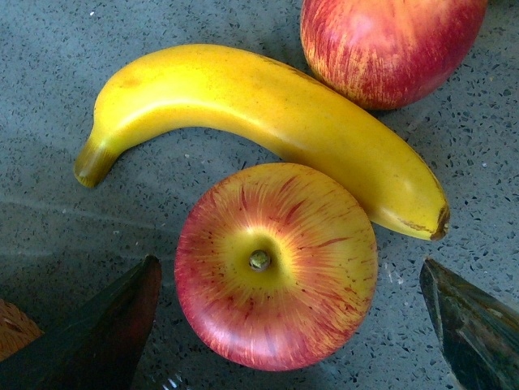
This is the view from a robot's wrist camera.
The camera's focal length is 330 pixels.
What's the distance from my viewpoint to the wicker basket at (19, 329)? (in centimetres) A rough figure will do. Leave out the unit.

16

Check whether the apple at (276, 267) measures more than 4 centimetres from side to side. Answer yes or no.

Yes.

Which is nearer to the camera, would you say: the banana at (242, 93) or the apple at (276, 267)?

apple

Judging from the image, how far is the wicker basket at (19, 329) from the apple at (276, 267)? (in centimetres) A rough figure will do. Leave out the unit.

15

